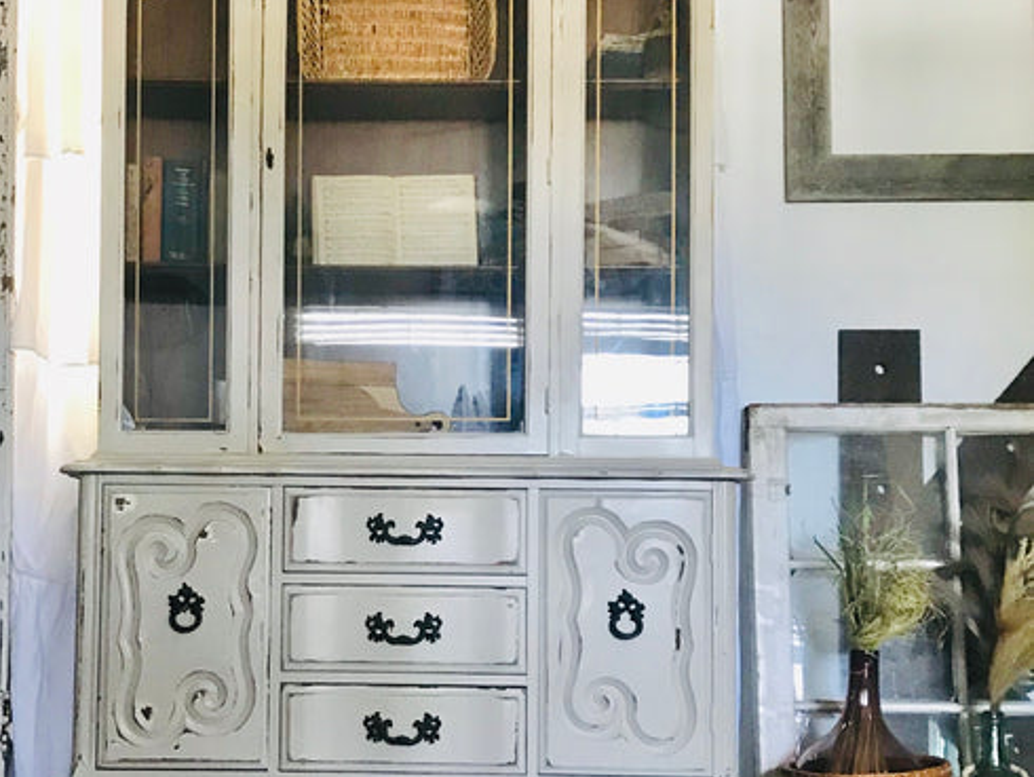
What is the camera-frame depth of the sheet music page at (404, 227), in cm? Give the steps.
Edges: (311, 221), (478, 221)
Physical size parallel to the image plane ≈ 29.7 cm
Size in the image = 478 − 311 = 167 px
Focal length ≈ 1570 px
Depth = focal length × physical size ÷ size in the image = 1570 × 29.7 ÷ 167 = 279.2 cm
